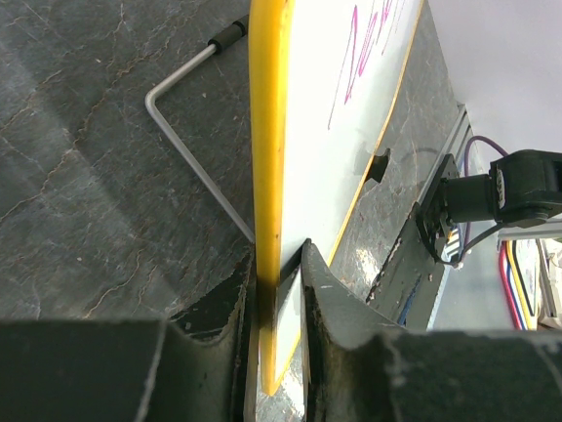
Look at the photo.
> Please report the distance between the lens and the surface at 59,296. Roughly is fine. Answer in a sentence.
The range from the camera to the surface at 59,296 is 0.16m.
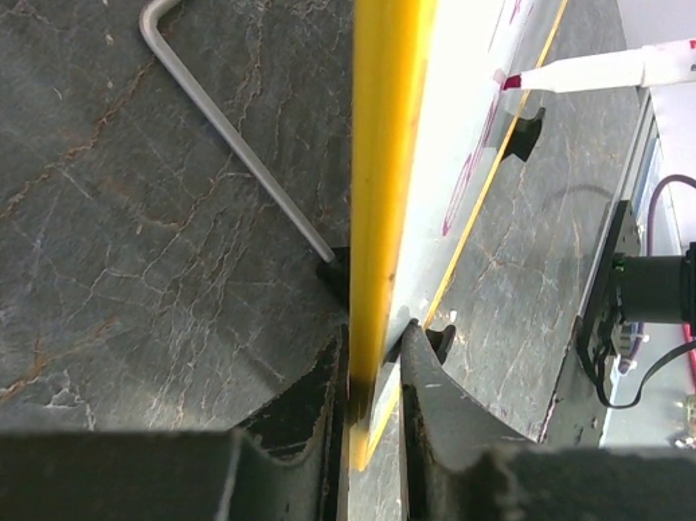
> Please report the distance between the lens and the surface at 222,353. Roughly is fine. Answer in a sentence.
The range from the camera to the surface at 222,353 is 0.18m.
